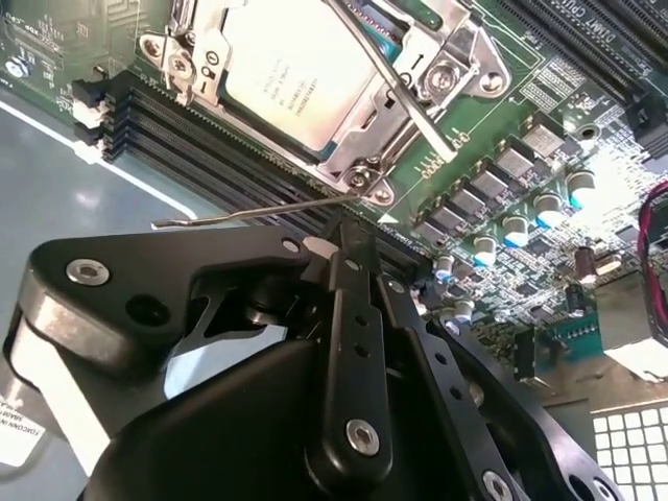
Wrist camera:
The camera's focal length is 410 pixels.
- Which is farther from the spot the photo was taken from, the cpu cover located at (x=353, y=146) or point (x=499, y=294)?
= point (x=499, y=294)
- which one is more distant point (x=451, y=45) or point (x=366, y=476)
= point (x=451, y=45)
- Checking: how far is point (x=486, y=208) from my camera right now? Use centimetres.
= 14.5
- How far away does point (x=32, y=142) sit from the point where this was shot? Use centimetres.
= 17.0
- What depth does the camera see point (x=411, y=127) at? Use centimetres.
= 12.8
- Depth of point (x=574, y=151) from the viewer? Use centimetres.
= 12.2
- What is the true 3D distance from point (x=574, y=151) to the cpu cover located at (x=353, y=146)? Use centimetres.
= 6.7
